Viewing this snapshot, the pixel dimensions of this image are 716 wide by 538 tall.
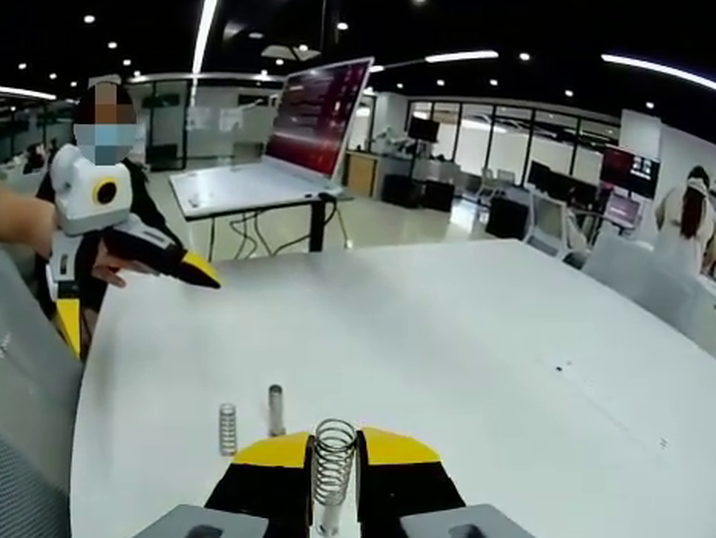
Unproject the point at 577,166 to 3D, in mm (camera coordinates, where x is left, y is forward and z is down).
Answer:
(-3908, 4619, -1861)

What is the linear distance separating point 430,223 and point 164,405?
4541 mm

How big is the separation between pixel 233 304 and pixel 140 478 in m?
0.30

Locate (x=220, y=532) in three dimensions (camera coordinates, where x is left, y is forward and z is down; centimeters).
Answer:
(2.7, 4.5, 5.3)

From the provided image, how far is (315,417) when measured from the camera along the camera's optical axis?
283mm

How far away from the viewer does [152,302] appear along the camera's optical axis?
41.9 cm

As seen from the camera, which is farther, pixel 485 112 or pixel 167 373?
pixel 485 112

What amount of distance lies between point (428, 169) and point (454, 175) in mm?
622

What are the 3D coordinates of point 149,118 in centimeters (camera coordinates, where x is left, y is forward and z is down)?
(351.1, 438.5, -271.5)

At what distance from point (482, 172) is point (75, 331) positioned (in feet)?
20.83

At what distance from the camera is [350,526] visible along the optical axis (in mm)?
183

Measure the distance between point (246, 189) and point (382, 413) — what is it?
1.362ft

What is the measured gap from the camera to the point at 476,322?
49.4cm

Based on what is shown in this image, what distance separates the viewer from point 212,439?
9.28 inches

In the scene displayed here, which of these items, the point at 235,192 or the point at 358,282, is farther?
the point at 358,282

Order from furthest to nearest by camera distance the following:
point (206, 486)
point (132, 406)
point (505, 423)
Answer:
point (505, 423), point (132, 406), point (206, 486)

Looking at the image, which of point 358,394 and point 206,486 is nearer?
point 206,486

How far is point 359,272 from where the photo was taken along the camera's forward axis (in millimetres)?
617

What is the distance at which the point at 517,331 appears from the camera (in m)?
0.48

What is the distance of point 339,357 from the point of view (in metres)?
0.37

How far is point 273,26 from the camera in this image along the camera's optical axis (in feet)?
12.31

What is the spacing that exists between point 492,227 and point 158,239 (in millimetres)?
4843

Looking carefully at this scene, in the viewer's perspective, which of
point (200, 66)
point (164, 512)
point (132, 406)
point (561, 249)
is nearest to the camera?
point (164, 512)
